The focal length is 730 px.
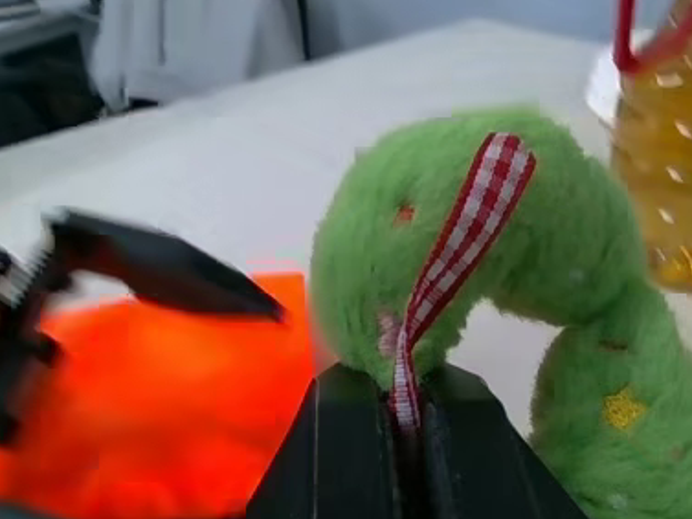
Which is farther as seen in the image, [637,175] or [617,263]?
[637,175]

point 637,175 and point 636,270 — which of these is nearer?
point 636,270

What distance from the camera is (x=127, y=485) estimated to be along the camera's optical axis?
223mm

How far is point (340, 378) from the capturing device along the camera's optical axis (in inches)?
3.35

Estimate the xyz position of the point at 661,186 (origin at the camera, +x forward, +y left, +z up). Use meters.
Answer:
(0.358, -0.151, 0.035)

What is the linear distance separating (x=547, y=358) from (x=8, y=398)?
144 millimetres

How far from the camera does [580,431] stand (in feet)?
0.304

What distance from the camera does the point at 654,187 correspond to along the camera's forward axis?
36.0 centimetres

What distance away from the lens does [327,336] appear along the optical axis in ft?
0.295

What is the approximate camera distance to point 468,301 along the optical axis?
0.088 m

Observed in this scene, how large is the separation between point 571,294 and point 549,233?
0.010 m

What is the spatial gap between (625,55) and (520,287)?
30.8cm

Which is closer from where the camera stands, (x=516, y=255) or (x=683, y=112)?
(x=516, y=255)

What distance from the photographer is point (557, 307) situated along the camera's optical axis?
9.5 centimetres

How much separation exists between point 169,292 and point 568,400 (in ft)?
0.428

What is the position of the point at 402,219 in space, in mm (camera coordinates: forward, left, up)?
(84, -6, 4)

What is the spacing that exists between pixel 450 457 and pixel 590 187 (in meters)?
0.039

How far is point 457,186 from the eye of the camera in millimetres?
83

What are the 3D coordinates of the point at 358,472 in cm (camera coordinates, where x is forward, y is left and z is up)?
(6.7, -0.1, -2.0)

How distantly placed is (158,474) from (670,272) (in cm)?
27.0

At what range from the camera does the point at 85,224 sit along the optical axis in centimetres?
19.0
